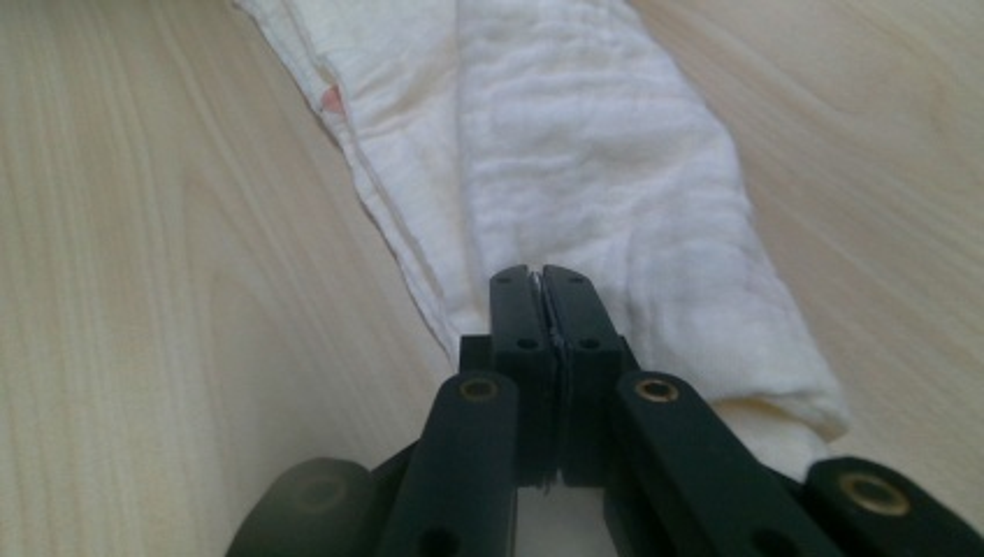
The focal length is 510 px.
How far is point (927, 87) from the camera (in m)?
0.125
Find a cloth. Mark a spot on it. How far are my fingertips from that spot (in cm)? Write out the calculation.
Where the fingertips would meet: at (530, 316), depth ≈ 11.2 cm
Cloth: at (530, 135), depth ≈ 11.6 cm
Ahead = object depth - fingertip depth = 11.6 - 11.2 = 0.4 cm
Right of the fingertips ≈ 0.0 cm
Down from the fingertips ≈ -4.1 cm
Straight-line distance = sqrt(ahead^2 + right^2 + down^2) = sqrt(0.4^2 + 0.0^2 + (-4.1)^2) = 4.1 cm
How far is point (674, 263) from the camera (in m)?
0.093
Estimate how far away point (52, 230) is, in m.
0.159
